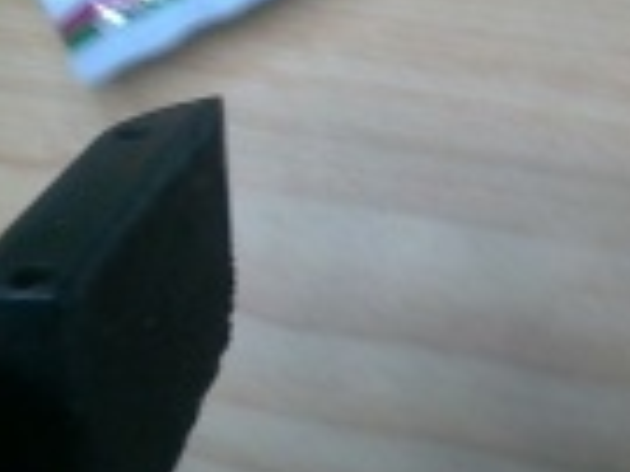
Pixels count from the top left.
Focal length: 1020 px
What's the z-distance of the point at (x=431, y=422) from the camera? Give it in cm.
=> approx. 13.3 centimetres
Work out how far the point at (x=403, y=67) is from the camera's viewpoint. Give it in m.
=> approx. 0.159 metres
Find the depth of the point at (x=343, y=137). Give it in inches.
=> approx. 6.1 inches
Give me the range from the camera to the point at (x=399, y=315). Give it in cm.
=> approx. 14.1 centimetres
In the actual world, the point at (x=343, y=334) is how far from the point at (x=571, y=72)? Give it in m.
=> approx. 0.054 metres
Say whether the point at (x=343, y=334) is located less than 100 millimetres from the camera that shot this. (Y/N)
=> N
